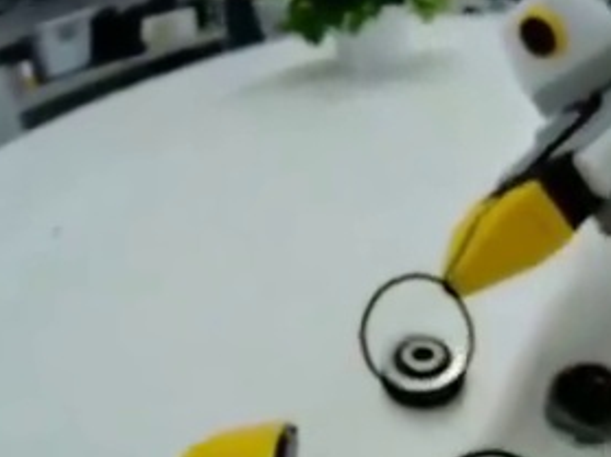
How far back from the lens is point (185, 71)? Use mm. I'd estimate 1148 millimeters.
What's the depth of point (594, 145) in this frame? Use mm. About 147 millimeters.
depth from camera for point (555, 455)
Use mm. 173 millimeters.
